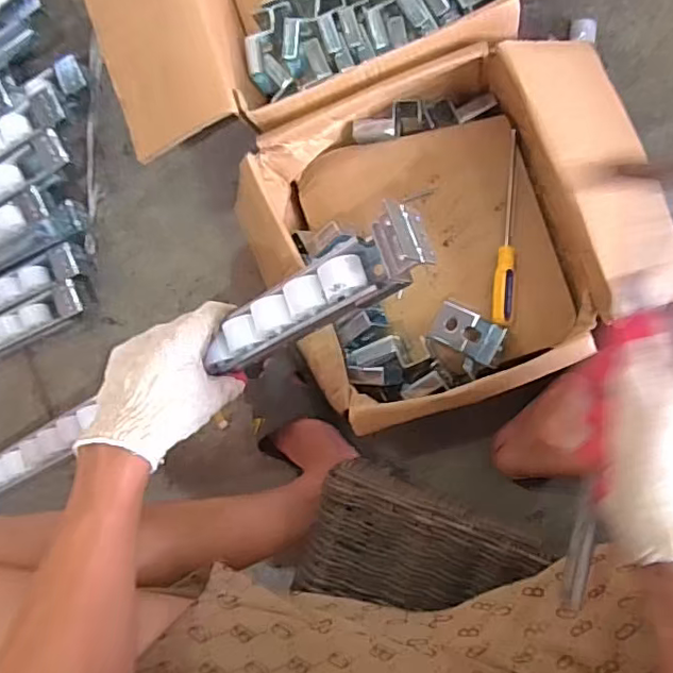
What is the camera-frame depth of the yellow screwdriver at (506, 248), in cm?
66.8
